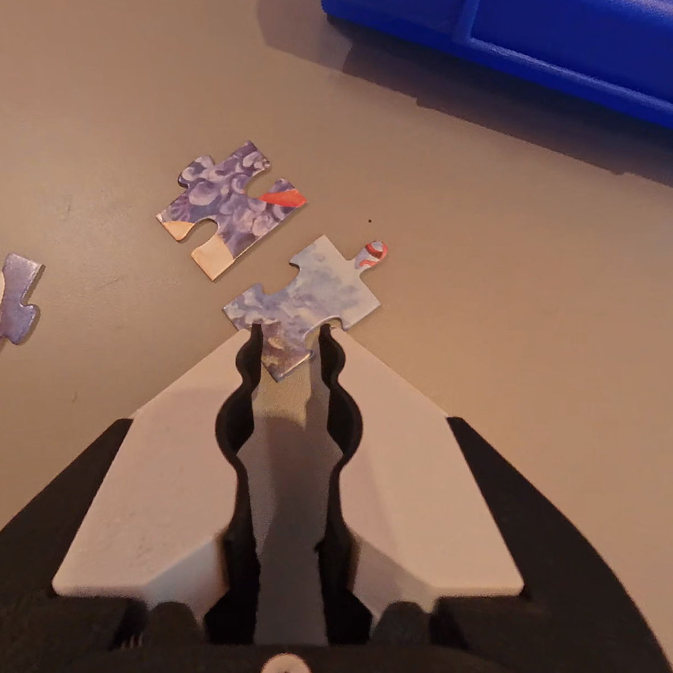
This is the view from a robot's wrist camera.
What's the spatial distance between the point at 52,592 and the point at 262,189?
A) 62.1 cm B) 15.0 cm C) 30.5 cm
B
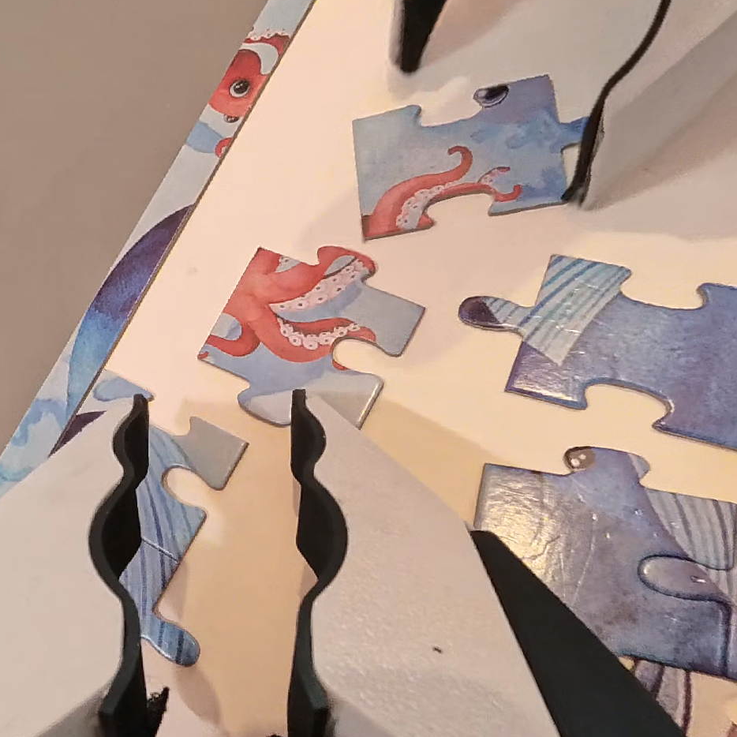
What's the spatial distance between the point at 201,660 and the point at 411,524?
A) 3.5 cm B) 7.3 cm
B
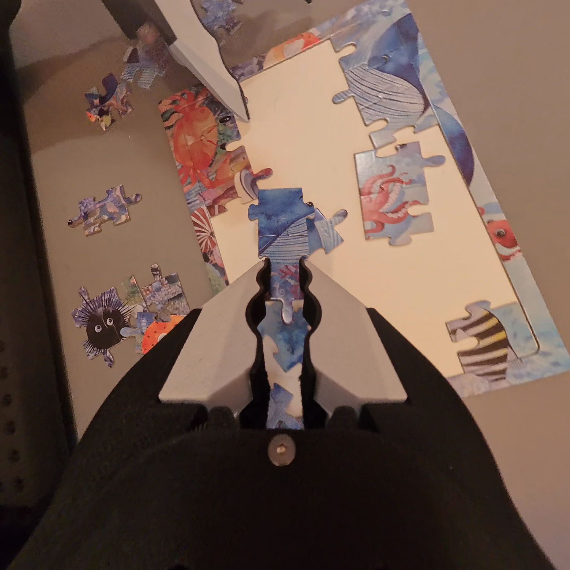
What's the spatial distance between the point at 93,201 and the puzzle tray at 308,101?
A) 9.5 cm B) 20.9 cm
B
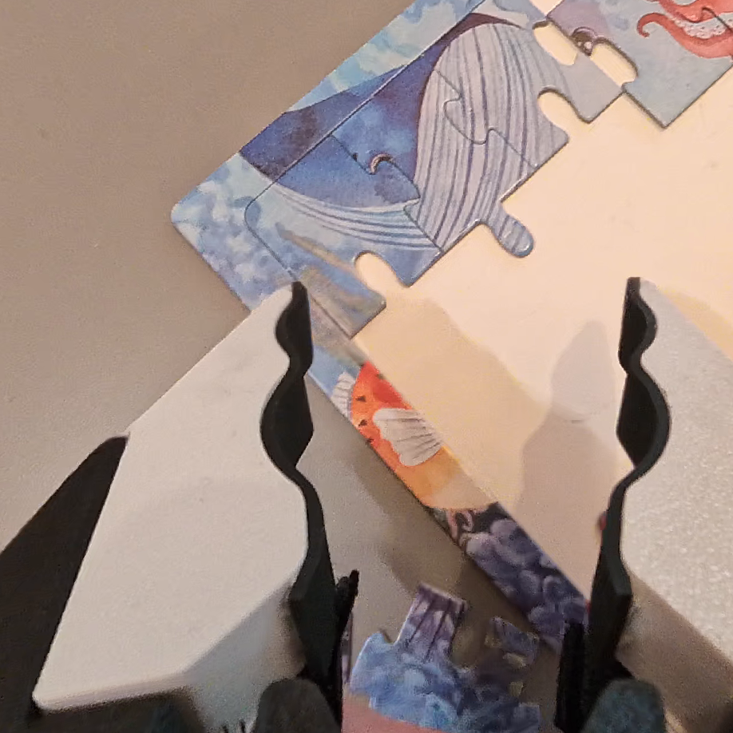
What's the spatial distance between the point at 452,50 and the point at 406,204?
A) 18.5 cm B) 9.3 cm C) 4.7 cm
C
